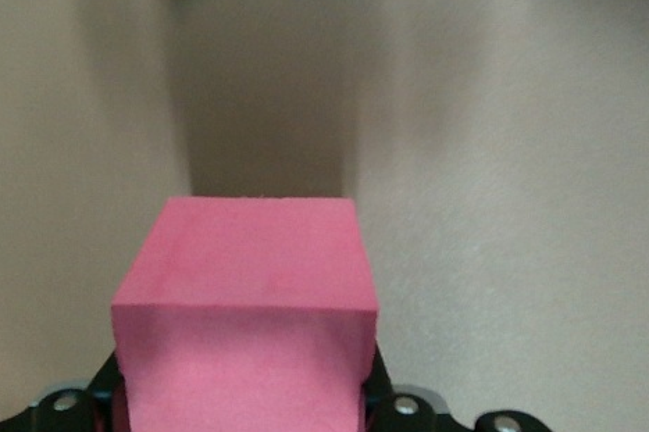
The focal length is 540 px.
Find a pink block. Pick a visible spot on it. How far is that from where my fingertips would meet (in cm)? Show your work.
Where the fingertips would meet: pixel (251, 372), depth ≈ 16.4 cm
Pink block: pixel (245, 304), depth ≈ 11.5 cm
Ahead = object depth - fingertip depth = 11.5 - 16.4 = -4.9 cm
Right of the fingertips ≈ 0.2 cm
Down from the fingertips ≈ -3.3 cm
Distance = √(ahead² + right² + down²) = √((-4.9)² + 0.2² + (-3.3)²) = 5.9 cm
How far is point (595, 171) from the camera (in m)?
0.187
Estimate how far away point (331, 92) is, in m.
0.196
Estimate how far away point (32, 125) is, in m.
0.224
